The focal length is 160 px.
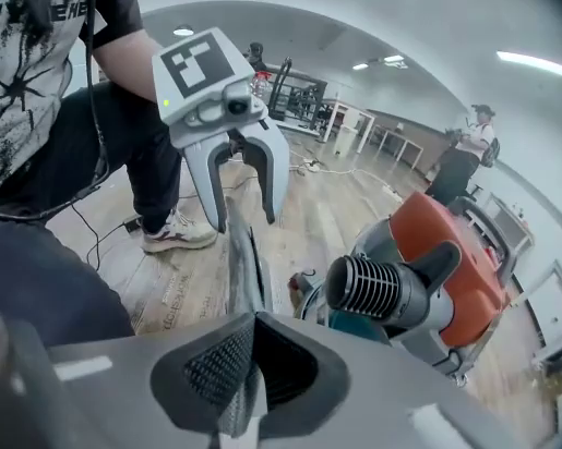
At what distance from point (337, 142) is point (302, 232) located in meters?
2.117

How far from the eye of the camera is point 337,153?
2.399 m

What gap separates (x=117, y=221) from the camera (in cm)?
53.0

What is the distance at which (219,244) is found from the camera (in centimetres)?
59.5

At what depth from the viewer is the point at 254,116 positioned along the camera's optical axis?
15.9 centimetres

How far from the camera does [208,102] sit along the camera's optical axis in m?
0.137

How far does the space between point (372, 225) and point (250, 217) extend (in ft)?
1.961

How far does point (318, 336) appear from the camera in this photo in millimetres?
75

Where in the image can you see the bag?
(239, 249)

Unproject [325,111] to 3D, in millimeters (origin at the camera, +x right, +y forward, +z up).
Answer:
(1019, 3212, 2439)

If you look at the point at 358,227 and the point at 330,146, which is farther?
the point at 330,146

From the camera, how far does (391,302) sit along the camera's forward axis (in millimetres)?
127

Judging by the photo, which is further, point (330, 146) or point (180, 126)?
point (330, 146)

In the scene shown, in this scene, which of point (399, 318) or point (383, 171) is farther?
point (383, 171)

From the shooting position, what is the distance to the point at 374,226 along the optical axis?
0.262 meters

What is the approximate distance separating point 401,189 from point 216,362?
8.873 ft

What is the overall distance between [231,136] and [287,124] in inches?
136.45

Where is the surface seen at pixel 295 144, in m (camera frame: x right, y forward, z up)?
(0.213, 2.189, 1.110)
